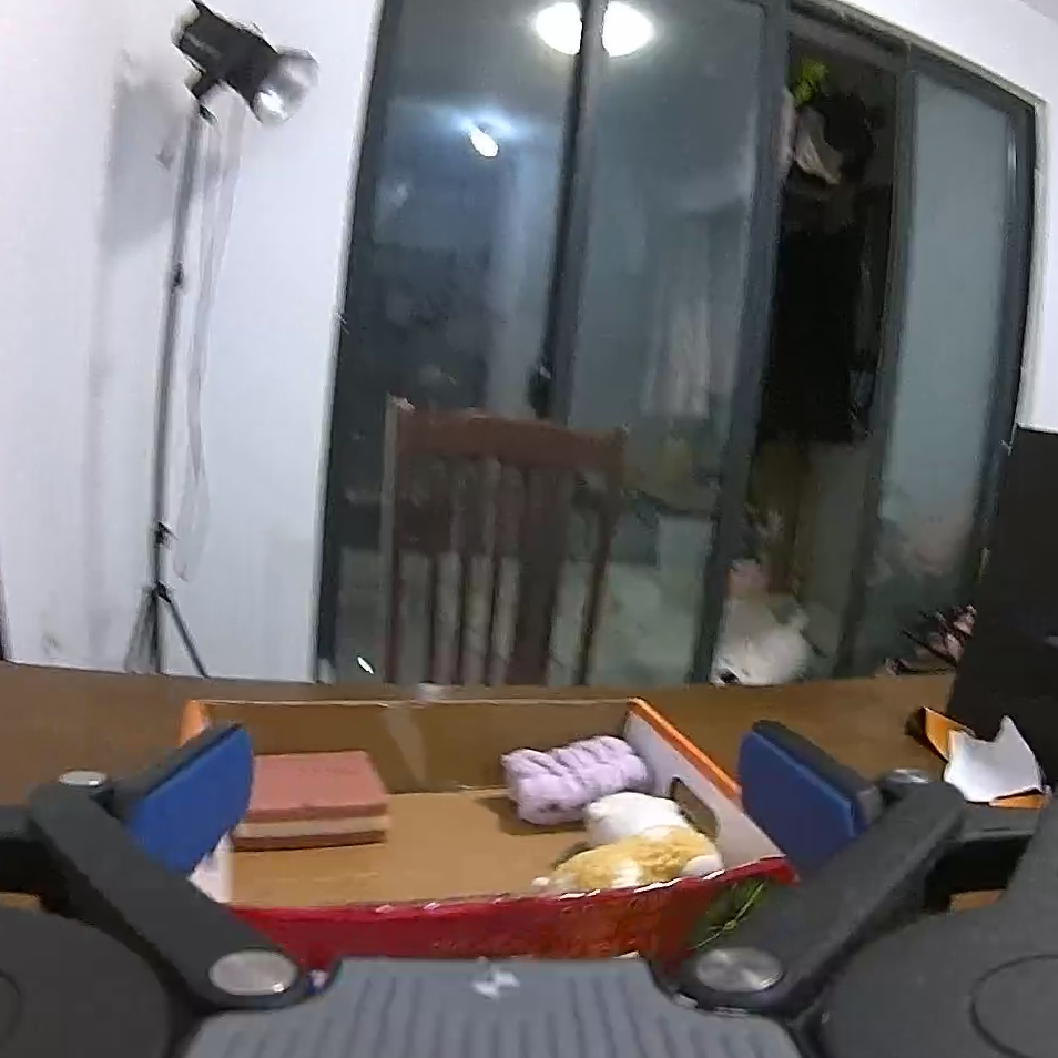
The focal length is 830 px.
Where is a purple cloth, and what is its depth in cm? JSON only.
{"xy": [573, 774], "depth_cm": 55.8}
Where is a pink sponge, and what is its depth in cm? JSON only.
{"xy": [313, 792], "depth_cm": 49.9}
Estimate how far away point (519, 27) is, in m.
1.972
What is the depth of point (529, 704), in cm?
59.5
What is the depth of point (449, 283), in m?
2.104
